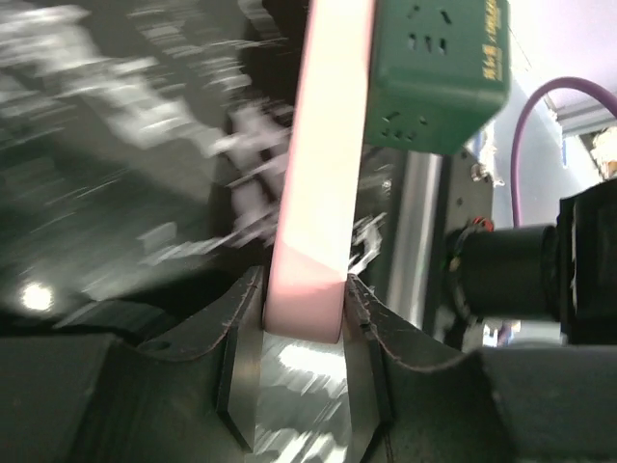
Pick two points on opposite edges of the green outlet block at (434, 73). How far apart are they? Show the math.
Real span ≈ 5.5 cm
Edge pixels: (371, 68), (509, 80)
Span in pixels = sqrt((509 - 371)^2 + (80 - 68)^2) = 139 px
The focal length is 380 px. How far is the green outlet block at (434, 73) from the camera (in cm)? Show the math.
Distance from the camera = focal length * real span / span in pixels = 380 * 5.5 / 139 = 15.0 cm
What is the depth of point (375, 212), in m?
0.225
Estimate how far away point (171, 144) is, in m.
0.145
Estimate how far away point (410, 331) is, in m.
0.089
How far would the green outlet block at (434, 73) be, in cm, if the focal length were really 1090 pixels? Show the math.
Distance from the camera = focal length * real span / span in pixels = 1090 * 5.5 / 139 = 43.1 cm
